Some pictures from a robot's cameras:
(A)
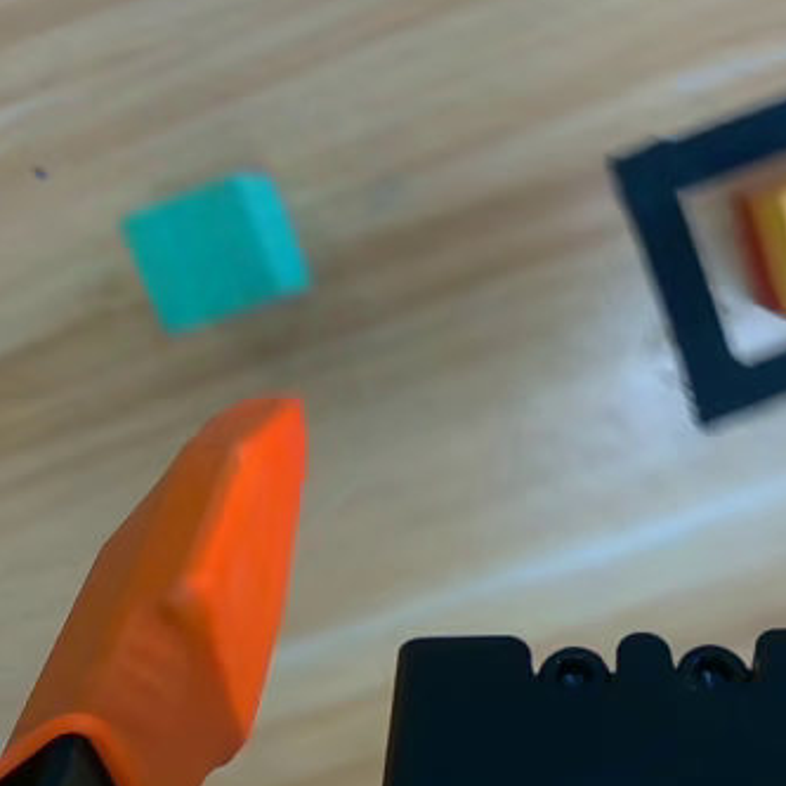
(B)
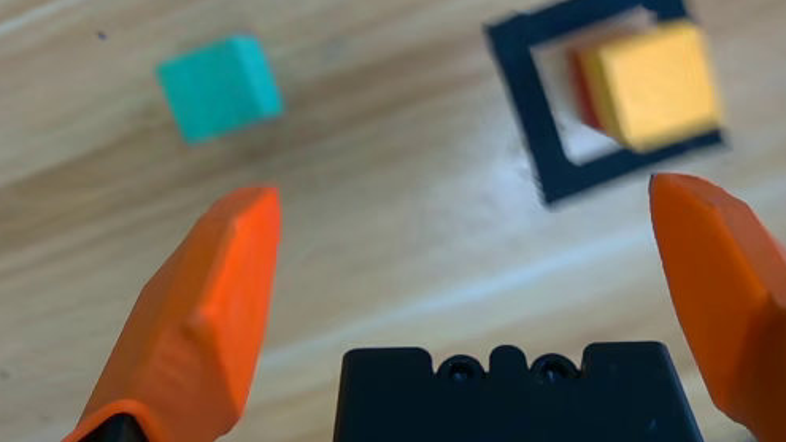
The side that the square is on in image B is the right.
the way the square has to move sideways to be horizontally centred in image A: left.
